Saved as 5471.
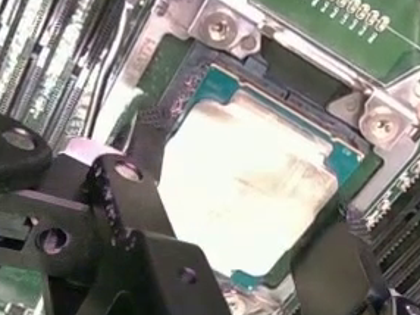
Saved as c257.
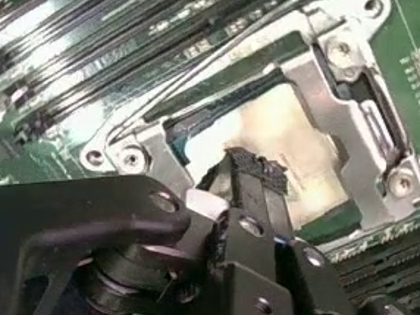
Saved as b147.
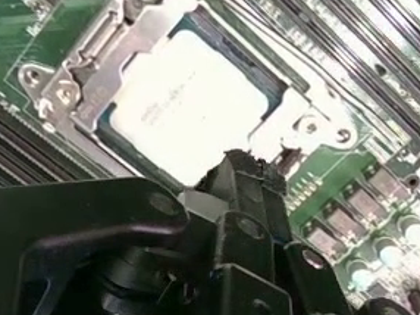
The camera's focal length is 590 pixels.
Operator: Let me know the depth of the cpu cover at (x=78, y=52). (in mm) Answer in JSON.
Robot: {"value_mm": 193}
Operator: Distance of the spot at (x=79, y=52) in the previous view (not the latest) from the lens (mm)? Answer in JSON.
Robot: {"value_mm": 173}
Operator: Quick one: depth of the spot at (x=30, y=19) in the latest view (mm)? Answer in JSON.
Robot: {"value_mm": 196}
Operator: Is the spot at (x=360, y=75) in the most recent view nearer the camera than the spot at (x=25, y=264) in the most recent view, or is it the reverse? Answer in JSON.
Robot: {"value": "spot at (x=25, y=264) in the most recent view"}
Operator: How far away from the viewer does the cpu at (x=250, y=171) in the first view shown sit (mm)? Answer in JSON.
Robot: {"value_mm": 148}
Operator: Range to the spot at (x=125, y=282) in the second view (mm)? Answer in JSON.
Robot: {"value_mm": 108}
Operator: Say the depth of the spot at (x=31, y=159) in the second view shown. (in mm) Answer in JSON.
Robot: {"value_mm": 190}
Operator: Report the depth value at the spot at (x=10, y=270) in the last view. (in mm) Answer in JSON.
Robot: {"value_mm": 76}
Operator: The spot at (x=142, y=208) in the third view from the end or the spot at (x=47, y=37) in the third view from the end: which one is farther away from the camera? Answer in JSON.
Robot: {"value": "spot at (x=47, y=37) in the third view from the end"}
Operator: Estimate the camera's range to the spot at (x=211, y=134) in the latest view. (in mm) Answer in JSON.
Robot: {"value_mm": 200}
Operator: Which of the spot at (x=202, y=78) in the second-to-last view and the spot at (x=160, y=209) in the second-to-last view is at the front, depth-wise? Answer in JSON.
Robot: {"value": "spot at (x=160, y=209) in the second-to-last view"}
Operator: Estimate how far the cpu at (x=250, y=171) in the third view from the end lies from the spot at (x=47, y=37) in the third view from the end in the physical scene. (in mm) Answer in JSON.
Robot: {"value_mm": 59}
